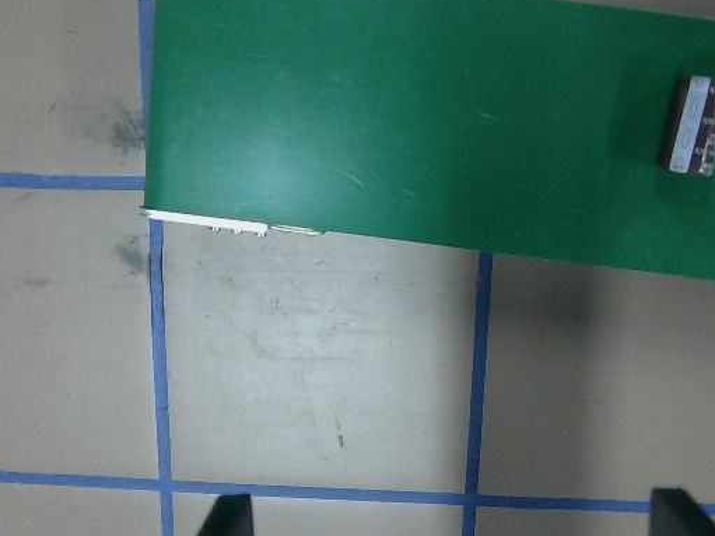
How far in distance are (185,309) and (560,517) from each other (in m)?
0.331

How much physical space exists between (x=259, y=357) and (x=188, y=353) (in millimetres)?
54

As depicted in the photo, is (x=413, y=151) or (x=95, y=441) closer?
(x=413, y=151)

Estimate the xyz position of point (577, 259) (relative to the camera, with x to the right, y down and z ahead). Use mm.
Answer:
(134, -5, 388)

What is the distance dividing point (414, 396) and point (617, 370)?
0.503 feet

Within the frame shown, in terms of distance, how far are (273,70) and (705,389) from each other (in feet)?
1.255

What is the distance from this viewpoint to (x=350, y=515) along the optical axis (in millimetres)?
514

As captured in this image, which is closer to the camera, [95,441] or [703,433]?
[703,433]

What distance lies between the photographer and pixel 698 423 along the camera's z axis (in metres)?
0.475

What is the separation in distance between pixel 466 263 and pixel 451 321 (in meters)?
0.045

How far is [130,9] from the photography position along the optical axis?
1.496 ft

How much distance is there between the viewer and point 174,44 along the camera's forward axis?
38.9cm

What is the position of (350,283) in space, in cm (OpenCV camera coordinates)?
(-0.5, 1.1, 47.8)

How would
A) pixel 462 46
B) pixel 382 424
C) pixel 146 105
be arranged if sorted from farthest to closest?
pixel 382 424, pixel 146 105, pixel 462 46

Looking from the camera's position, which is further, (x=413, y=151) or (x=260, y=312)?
(x=260, y=312)

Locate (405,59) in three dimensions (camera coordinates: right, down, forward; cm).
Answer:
(2.8, -12.3, 38.0)

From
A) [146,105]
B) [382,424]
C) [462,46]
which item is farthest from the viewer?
[382,424]

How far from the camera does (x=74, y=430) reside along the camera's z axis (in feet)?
1.710

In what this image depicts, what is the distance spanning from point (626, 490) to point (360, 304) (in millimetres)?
253

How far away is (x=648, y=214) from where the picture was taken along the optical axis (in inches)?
15.05

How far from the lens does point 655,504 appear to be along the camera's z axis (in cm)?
13.8

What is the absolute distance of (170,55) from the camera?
15.35 inches

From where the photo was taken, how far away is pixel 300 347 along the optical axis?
49.1 cm
